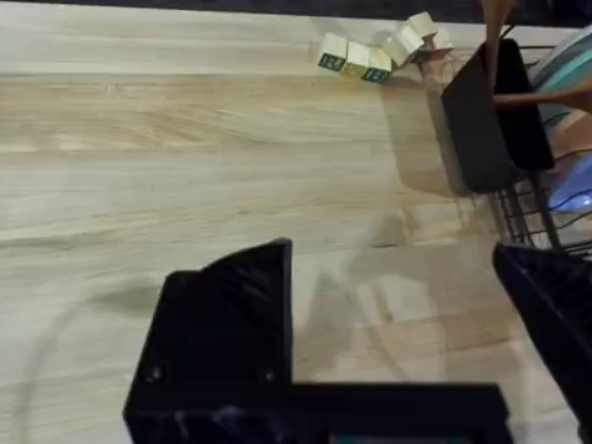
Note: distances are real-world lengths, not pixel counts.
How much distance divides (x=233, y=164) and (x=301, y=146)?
0.09m

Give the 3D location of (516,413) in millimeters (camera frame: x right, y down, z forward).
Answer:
(265, 231, 539)

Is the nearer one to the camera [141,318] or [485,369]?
[141,318]

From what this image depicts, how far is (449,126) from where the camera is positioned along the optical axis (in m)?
0.58

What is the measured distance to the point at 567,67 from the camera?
1.758 feet

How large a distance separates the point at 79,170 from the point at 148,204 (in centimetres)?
8.0

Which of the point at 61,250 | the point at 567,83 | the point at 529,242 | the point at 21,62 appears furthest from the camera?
the point at 529,242

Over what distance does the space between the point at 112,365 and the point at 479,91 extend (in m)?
0.48

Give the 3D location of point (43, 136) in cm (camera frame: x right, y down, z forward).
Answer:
(-27.0, -9.2, 47.9)

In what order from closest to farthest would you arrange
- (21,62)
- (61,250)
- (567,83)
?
(61,250) → (21,62) → (567,83)

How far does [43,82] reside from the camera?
1.622ft

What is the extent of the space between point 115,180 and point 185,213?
8.3cm

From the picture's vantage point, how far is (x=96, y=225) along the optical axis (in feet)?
1.54

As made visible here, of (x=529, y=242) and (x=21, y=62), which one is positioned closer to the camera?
(x=21, y=62)

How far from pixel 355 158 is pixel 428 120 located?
0.13 meters

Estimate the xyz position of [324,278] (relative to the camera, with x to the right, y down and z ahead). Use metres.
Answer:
(0.034, 0.065, 0.519)

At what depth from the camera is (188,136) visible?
0.52 meters

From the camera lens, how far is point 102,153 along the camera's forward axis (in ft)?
1.61

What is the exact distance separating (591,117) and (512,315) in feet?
0.85

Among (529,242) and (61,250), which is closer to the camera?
(61,250)

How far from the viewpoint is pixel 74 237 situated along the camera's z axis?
461mm

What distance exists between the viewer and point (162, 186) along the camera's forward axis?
1.633 ft

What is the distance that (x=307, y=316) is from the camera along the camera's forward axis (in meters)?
0.50
